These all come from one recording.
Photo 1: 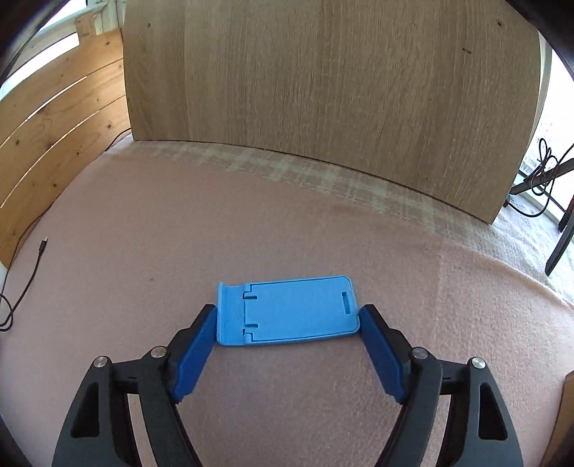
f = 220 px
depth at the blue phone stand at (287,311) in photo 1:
119 mm.
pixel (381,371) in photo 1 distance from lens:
76 mm.
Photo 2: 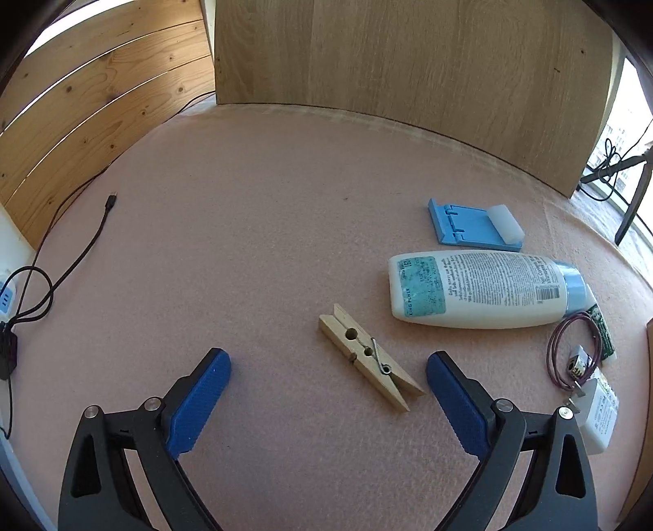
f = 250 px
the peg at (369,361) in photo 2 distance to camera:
103 mm.
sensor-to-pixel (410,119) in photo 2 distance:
247 mm.
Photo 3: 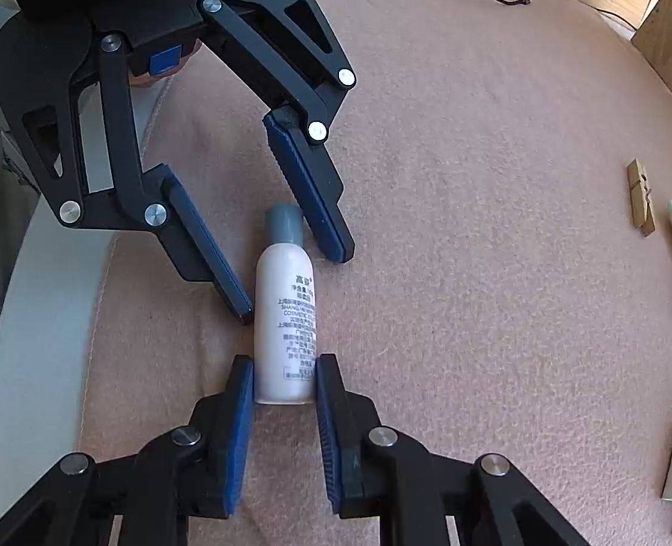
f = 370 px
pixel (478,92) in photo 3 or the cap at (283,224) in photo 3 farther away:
Pixel (478,92) in photo 3.
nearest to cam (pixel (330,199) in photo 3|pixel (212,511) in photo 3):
Pixel (212,511) in photo 3.
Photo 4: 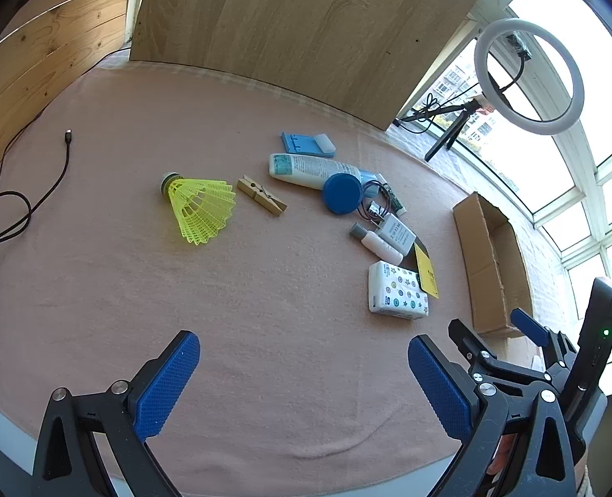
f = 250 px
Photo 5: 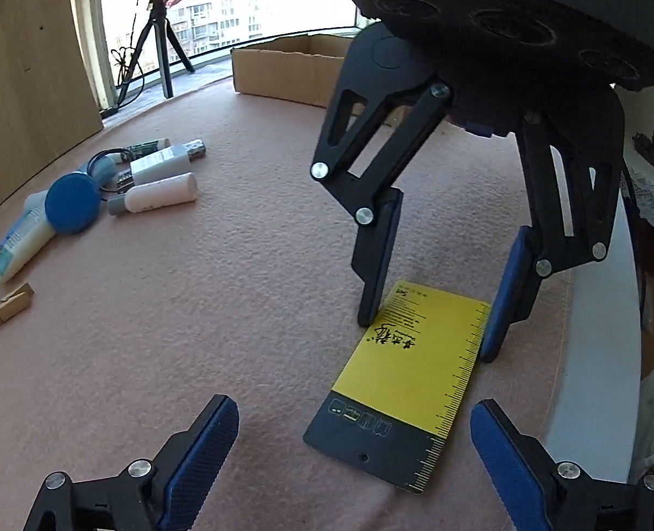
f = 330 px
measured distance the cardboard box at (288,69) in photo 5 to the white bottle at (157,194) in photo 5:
219 mm.
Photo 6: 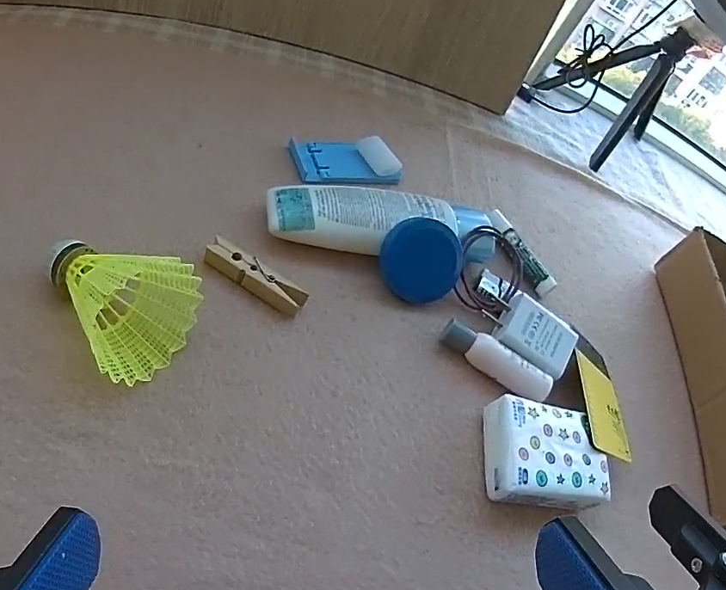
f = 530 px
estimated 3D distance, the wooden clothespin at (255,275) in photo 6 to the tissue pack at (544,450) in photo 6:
176 mm.
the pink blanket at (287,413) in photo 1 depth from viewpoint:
90 mm.
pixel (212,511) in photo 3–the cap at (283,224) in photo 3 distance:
99 mm.
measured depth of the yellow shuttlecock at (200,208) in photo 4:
222 mm.
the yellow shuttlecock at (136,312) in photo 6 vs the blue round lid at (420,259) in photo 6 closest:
The yellow shuttlecock.
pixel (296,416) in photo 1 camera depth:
89 mm.
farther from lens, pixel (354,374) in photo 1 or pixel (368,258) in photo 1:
Pixel (368,258) in photo 1.
